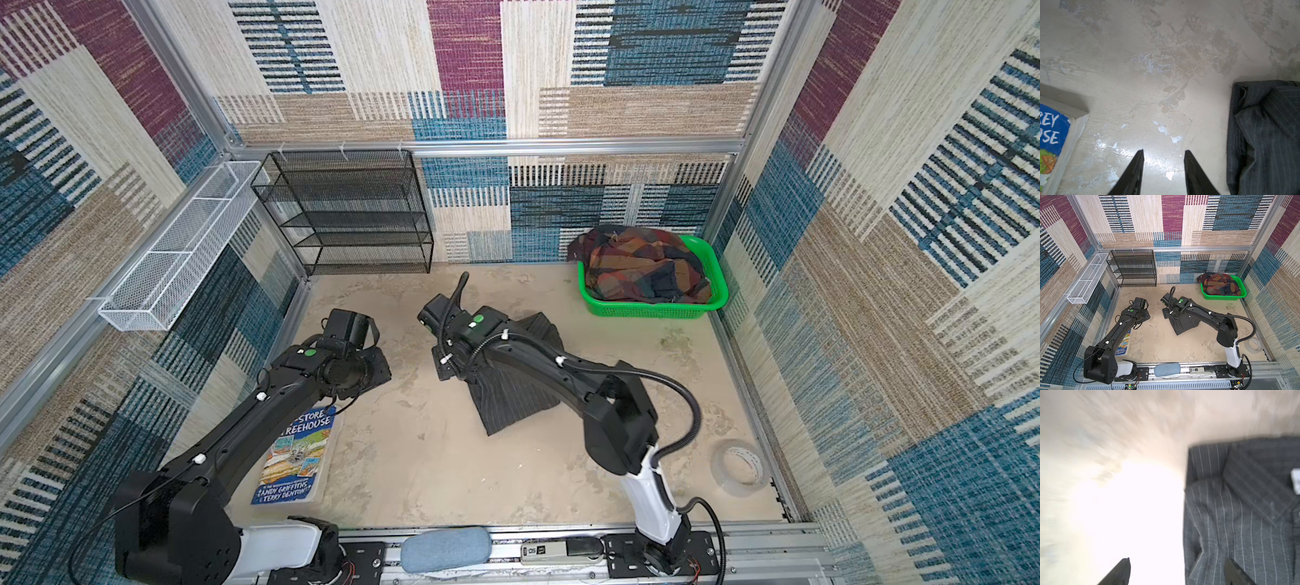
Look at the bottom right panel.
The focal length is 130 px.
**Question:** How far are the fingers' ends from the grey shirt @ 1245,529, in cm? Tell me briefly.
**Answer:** 12.9 cm, roughly.

